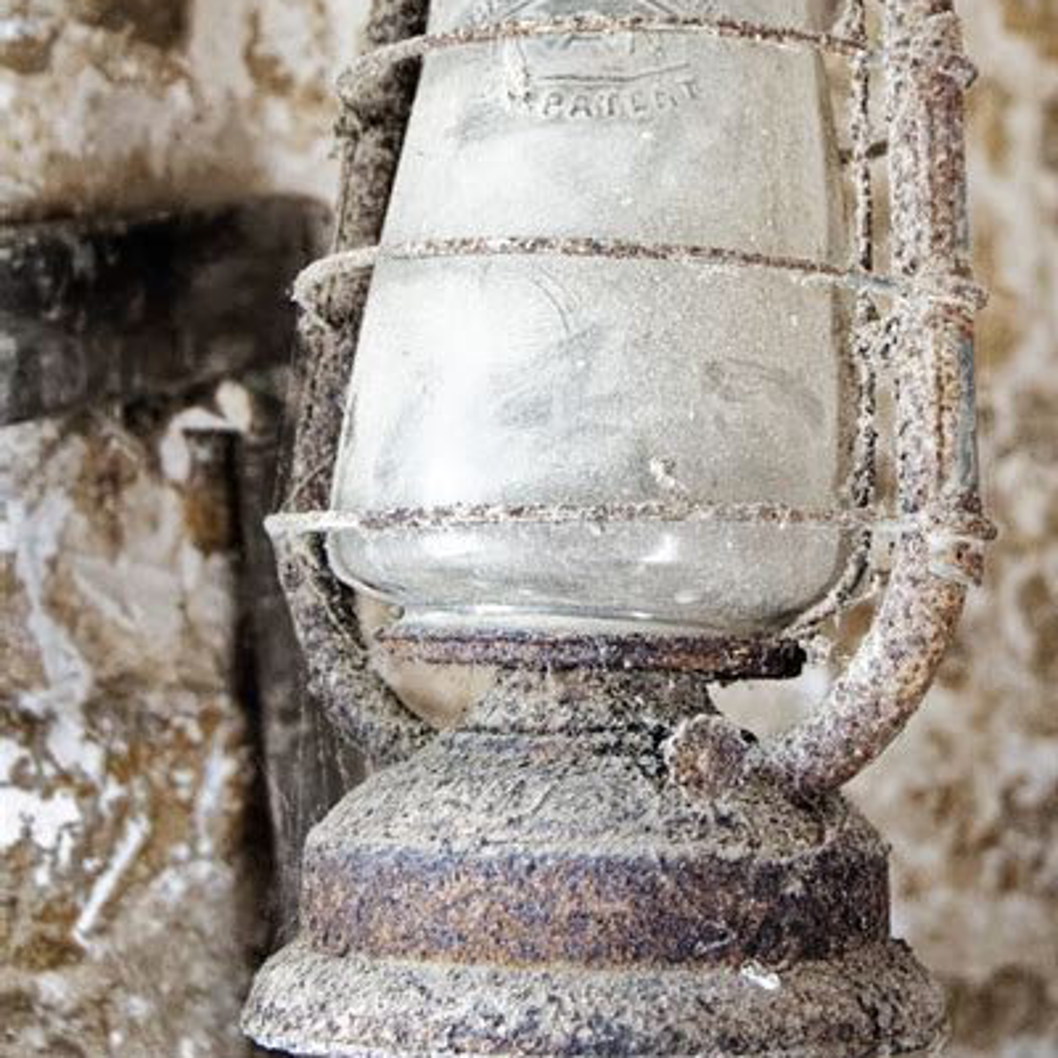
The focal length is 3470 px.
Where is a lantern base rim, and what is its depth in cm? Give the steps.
Location: (599, 1014)
Edge pixels: (244, 1014), (942, 1014)
Span in pixels = 942 - 244 = 698 px
Physical span ~ 10.9 cm
Depth = focal length * physical span / span in pixels = 3470 * 10.9 / 698 = 54.2 cm
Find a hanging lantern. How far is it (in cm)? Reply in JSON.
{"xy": [630, 363], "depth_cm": 57.0}
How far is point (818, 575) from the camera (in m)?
0.588
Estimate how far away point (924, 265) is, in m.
0.573
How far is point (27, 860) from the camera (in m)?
0.676
